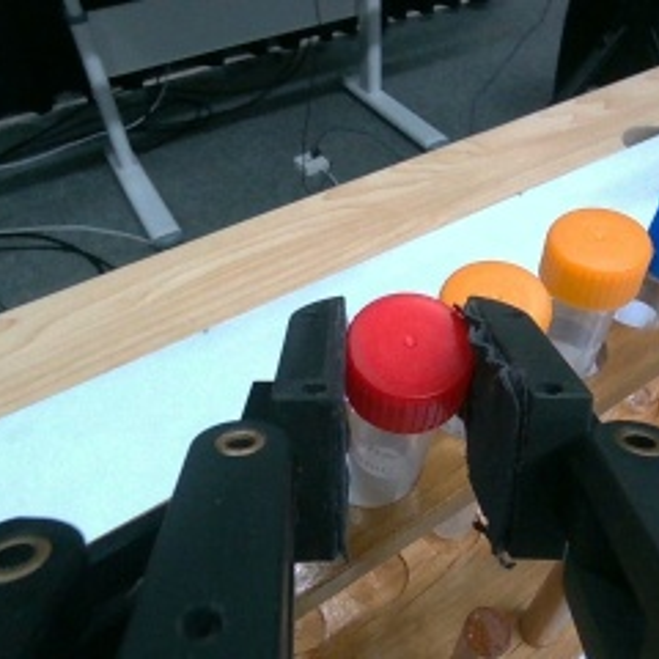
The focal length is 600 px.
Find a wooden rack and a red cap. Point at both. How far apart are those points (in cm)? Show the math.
Wooden rack: at (385, 602), depth ≈ 17.8 cm
Red cap: at (407, 344), depth ≈ 8.3 cm
Offset across the image ≈ 8.0 cm
Depth offset = 17.8 − 8.3 = 9.5 cm
Straight-line distance = √(offset across the image² + depth offset²) = √(8.0² + 9.5²) = 12.4 cm
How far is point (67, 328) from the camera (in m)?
0.319
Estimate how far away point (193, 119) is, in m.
1.768
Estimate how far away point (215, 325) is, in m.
0.287
